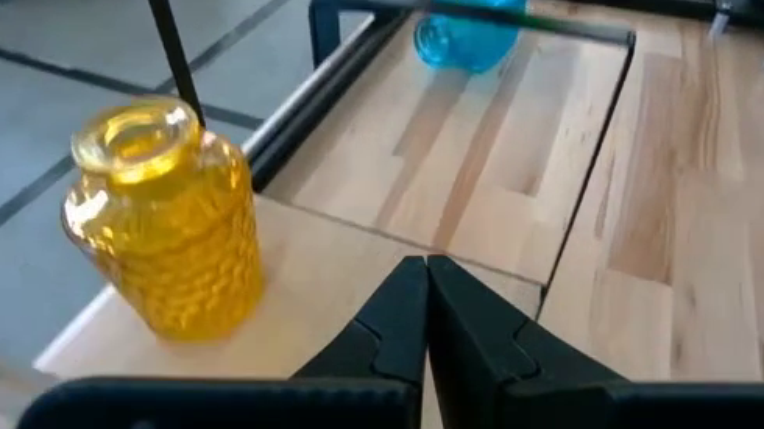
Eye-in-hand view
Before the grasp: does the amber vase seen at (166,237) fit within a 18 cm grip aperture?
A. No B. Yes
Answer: B
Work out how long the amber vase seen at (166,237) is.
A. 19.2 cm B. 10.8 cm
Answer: B
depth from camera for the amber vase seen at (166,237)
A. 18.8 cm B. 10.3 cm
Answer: A
